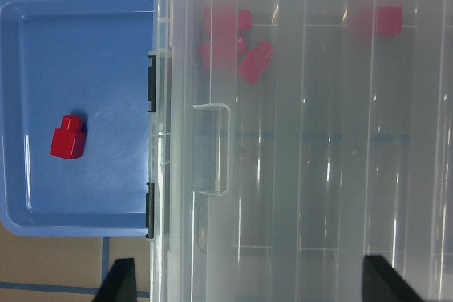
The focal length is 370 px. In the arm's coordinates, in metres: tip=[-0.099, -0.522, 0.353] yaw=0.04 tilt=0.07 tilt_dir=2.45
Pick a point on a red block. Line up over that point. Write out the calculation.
Red block: pixel (68, 138)
Where the gripper would land: (239, 157)
Offset right in the image ~ -0.226 m
Offset up in the image ~ 0.030 m
Image right, in the arm's axes = (cos(yaw), sin(yaw)) = (cos(0.04), sin(0.04)) = (0.999, 0.040)
Image up, in the arm's axes = (-sin(yaw), cos(yaw)) = (-0.040, 0.999)
Move = offset right * image right + offset up * image up = -0.226 * (0.999, 0.040) + 0.030 * (-0.040, 0.999) = (-0.227, 0.021) m
Goal = tip + move = (-0.099, -0.522) + (-0.227, 0.021) = (-0.326, -0.501) m
Length of the move = sqrt((-0.227)**2 + 0.021**2) = 0.228 m
Lined up already (within 0.02 m)? 0.228 >= 0.02, so no
